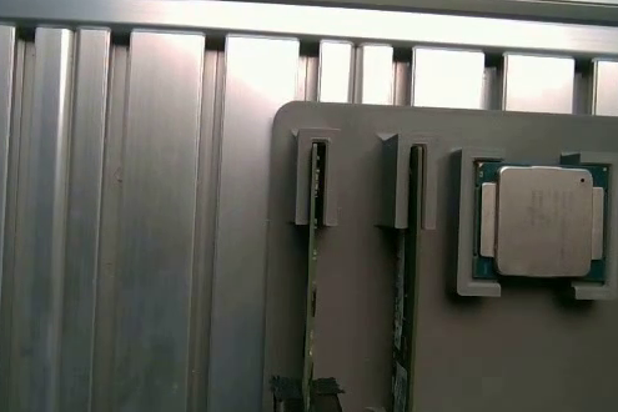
Q: Find the true width of the square silver processor chip @ column 544, row 216.
A: 3.9 cm.
